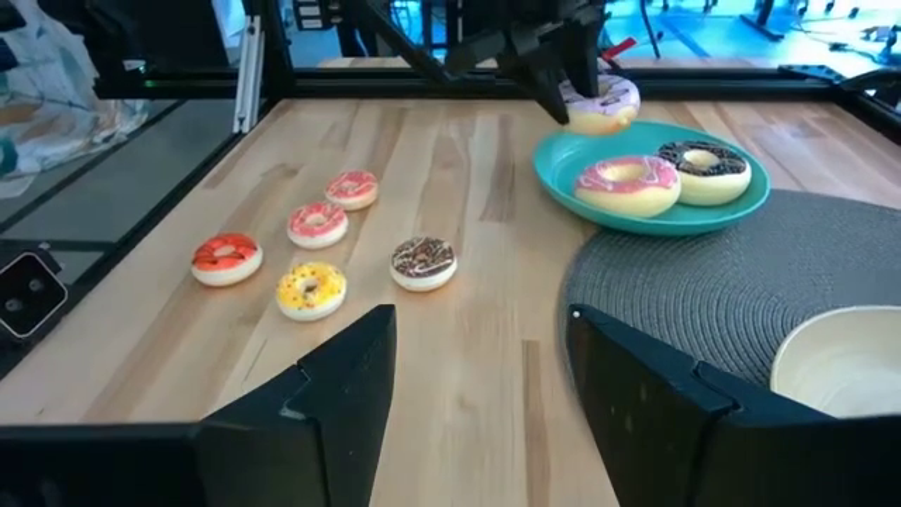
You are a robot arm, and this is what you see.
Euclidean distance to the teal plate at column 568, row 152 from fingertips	39.0 centimetres
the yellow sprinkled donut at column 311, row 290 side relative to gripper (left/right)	left
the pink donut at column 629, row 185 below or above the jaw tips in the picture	above
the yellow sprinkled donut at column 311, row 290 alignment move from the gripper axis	left 10.5 centimetres; down 8.3 centimetres
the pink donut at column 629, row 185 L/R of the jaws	right
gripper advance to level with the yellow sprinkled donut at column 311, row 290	19.3 centimetres
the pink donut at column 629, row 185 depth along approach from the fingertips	25.2 centimetres
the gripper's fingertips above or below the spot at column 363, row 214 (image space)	below
